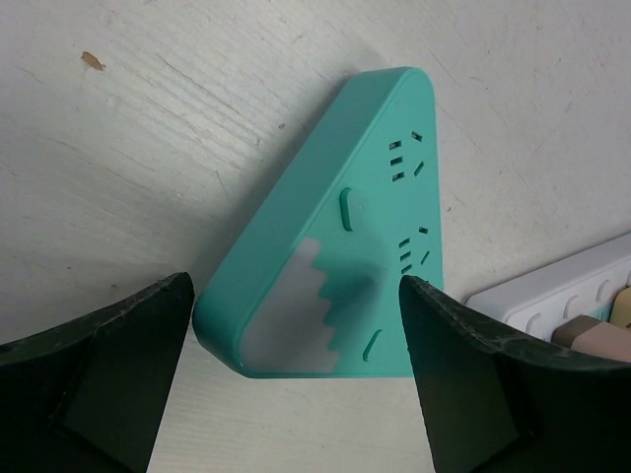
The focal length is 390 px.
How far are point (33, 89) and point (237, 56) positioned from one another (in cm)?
6.9

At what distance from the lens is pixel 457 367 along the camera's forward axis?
0.294 feet

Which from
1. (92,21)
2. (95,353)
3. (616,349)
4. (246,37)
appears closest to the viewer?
(95,353)

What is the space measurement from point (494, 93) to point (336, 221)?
0.147 metres

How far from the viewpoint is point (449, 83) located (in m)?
0.201

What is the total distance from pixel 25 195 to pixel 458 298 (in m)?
0.234

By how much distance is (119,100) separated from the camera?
0.434 ft

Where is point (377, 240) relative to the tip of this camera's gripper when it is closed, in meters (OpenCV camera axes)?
(0.033, -0.016, 0.005)

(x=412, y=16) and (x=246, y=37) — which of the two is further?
(x=412, y=16)

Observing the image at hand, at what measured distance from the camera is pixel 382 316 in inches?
6.54

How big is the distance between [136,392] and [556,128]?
0.934ft

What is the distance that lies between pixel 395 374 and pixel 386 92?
0.413 ft

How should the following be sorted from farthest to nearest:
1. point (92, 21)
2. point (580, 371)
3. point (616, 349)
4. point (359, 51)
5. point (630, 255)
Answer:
point (630, 255) → point (616, 349) → point (359, 51) → point (92, 21) → point (580, 371)

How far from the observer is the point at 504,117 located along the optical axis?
22.7 cm

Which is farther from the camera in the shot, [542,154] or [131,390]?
[542,154]

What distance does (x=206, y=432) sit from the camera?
183mm

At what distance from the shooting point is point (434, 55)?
192 millimetres

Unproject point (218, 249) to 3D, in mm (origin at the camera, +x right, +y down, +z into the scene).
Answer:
(-38, 4, 163)

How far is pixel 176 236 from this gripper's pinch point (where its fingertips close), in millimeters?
50

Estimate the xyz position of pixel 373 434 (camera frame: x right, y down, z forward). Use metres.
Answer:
(0.041, 0.123, 0.244)

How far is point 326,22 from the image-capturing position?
0.161 meters

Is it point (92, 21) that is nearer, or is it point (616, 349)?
point (92, 21)

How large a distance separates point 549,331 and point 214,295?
0.782 ft

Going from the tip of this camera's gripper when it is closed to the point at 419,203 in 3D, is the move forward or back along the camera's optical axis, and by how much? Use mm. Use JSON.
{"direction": "forward", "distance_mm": 18}

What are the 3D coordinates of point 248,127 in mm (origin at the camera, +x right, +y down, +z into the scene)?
(-24, -46, 156)

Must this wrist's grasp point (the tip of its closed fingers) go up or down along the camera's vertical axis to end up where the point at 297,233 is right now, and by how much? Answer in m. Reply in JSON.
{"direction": "up", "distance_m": 0.019}

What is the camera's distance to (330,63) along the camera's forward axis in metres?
0.166
